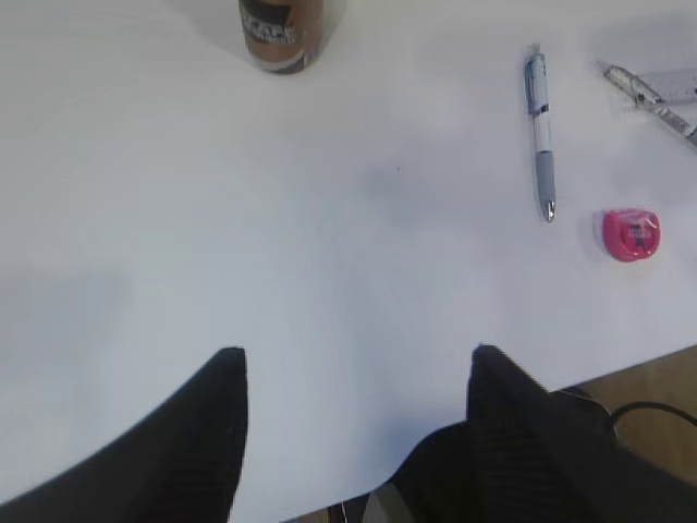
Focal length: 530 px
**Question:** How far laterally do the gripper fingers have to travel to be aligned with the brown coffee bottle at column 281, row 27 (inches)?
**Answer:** My estimate is 1.9in to the left.

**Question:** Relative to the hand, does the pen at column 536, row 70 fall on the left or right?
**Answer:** Looks like right.

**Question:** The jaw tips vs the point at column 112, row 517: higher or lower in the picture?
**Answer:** In the picture, the jaw tips appear higher than the point at column 112, row 517.

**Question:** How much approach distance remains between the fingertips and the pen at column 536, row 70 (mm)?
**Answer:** Around 349mm forward.

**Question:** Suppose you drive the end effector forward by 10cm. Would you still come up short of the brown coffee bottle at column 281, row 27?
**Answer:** yep

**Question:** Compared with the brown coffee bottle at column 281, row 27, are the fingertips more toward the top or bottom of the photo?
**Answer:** The fingertips are closer to the bottom edge than the brown coffee bottle at column 281, row 27.

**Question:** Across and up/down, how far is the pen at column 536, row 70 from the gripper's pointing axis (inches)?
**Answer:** The gripper should go 5.7in to the right and 1.9in up.

